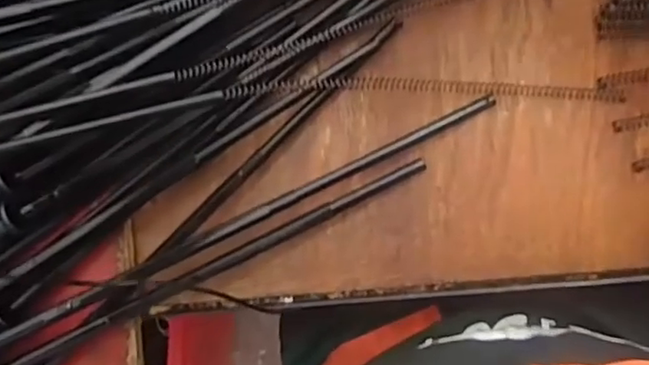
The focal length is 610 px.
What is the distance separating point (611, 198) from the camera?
41.8cm

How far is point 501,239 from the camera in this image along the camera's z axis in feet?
1.402

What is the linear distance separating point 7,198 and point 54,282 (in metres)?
0.069

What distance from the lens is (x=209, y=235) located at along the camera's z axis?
446mm

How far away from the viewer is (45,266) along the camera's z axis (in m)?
0.440

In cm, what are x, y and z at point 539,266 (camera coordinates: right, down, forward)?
(14.8, 5.8, 42.3)

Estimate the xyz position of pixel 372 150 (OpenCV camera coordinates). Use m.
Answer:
(0.035, -0.023, 0.442)

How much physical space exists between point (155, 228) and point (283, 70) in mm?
152

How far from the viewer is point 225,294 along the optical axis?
0.455 meters

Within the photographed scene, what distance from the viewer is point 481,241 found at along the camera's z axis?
428mm

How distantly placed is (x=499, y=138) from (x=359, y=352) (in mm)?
200

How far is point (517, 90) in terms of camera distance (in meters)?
0.421

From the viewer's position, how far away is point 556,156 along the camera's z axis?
1.379ft

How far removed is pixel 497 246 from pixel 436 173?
66 millimetres

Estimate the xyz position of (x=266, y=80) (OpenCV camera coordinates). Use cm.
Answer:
(-4.2, -7.4, 44.2)

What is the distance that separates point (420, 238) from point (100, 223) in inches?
9.13

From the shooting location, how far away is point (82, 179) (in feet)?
1.440

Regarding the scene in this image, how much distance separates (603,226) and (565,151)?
0.058 metres
